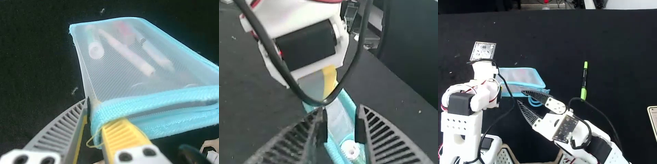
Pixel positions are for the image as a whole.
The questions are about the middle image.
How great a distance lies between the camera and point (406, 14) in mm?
676

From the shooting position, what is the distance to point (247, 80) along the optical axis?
17.15 inches

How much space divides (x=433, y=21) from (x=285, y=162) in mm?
630

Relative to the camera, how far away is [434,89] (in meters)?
0.701

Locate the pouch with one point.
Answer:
[349, 105]

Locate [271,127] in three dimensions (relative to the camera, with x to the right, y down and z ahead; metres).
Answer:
(-0.080, 0.065, 0.370)

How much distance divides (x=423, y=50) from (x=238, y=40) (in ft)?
1.529

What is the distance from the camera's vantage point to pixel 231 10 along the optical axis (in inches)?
24.25

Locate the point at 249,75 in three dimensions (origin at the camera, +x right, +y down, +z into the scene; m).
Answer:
(-0.136, -0.011, 0.446)

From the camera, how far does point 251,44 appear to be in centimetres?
52.5

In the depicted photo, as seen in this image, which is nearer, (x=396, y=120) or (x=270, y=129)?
(x=270, y=129)

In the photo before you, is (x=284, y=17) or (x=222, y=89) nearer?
(x=284, y=17)

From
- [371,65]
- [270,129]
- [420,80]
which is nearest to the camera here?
[270,129]

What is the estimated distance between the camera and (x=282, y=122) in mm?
383

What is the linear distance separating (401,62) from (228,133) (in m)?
0.545

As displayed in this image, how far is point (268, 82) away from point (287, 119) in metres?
0.088

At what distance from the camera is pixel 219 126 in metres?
0.351

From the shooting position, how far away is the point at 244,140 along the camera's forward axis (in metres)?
0.343
